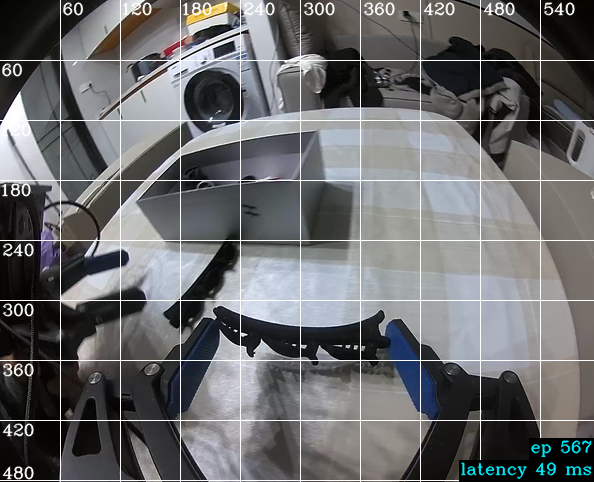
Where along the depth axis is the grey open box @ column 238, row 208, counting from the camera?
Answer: About 6.8 inches
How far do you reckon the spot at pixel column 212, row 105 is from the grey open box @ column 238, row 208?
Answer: About 59.8 inches
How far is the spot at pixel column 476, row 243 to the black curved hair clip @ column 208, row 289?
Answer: About 9.3 inches
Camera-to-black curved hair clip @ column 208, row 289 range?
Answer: About 7.0 inches
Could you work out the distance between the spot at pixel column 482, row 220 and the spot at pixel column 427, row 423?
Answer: About 7.5 inches
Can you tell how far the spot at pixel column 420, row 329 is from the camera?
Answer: About 5.1 inches
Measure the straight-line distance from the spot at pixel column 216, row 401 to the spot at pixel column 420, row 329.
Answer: About 5.6 inches
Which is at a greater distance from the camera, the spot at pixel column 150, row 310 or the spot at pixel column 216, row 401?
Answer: The spot at pixel column 150, row 310
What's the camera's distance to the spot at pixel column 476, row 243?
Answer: About 6.3 inches
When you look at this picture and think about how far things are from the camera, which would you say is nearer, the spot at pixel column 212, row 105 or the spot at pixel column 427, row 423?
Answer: The spot at pixel column 427, row 423
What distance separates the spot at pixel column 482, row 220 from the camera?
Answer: About 6.9 inches
